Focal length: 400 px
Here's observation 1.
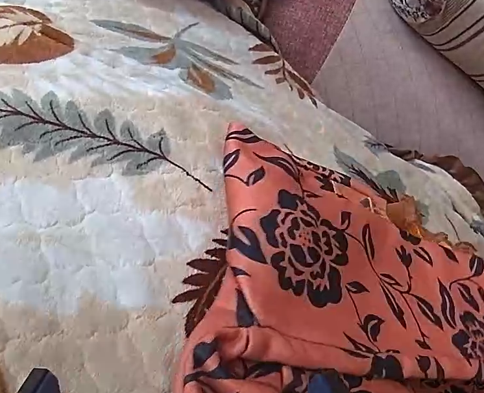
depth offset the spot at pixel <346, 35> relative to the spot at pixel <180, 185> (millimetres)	265
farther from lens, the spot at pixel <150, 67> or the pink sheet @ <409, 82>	pink sheet @ <409, 82>
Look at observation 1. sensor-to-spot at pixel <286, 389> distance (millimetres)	169
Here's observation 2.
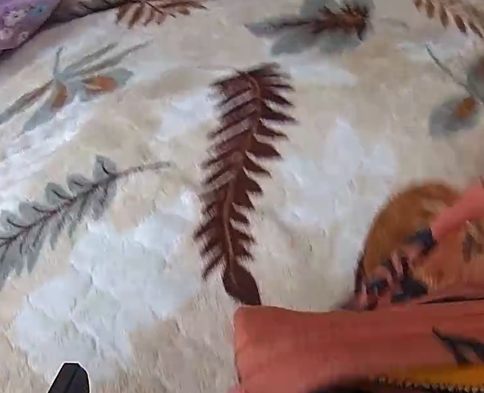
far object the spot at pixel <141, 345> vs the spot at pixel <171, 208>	spot at pixel <171, 208>
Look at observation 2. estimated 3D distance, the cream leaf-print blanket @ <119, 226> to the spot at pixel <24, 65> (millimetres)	302
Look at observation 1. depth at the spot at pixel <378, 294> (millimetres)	258
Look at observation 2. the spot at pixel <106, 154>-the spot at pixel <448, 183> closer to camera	spot at pixel <448, 183>
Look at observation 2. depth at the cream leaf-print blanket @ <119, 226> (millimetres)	231
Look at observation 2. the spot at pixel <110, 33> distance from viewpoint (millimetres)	425
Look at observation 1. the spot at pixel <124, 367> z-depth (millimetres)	153
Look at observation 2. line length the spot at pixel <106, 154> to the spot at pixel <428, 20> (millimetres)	349
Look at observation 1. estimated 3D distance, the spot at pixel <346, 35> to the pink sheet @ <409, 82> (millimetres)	115
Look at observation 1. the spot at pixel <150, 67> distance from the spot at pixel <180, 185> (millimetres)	143
